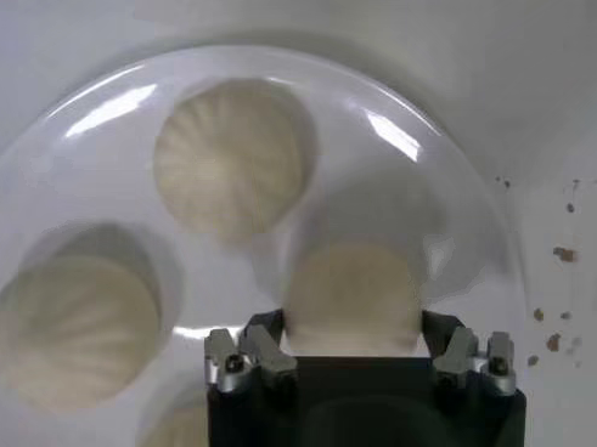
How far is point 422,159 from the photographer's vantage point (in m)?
0.23

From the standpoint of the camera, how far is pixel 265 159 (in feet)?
0.73

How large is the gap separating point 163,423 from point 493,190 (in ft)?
0.80

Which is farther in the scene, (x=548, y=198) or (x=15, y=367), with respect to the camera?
(x=548, y=198)

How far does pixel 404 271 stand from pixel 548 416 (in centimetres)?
13.7

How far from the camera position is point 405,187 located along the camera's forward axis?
23.1 centimetres

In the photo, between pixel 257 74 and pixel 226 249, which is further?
pixel 226 249

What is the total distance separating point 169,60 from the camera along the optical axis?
218 millimetres

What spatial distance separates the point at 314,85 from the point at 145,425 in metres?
0.22

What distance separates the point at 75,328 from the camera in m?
0.20

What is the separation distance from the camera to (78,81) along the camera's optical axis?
245 millimetres

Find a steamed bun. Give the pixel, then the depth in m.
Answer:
(351,298), 0.219 m

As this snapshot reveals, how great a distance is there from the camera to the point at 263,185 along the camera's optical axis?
0.22 m

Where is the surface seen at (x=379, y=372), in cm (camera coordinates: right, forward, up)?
(3.2, 15.3, -5.8)

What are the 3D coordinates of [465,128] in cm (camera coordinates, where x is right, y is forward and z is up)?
(10.3, 23.8, 5.9)

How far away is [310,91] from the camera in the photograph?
0.22m

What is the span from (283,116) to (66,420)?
21.8 cm
